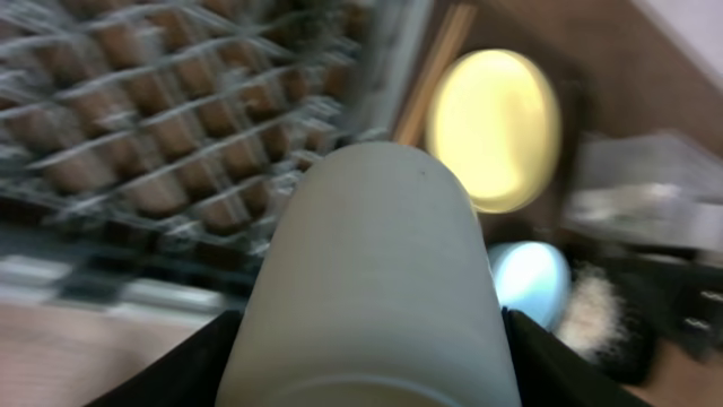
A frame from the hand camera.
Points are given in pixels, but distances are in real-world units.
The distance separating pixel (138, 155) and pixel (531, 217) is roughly 44.9 cm.
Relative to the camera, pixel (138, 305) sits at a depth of 22.4 cm.
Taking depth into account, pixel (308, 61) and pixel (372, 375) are 31.6 cm apart.
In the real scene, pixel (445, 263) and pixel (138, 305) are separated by 21.7 cm, point to point.
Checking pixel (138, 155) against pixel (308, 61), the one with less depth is pixel (138, 155).
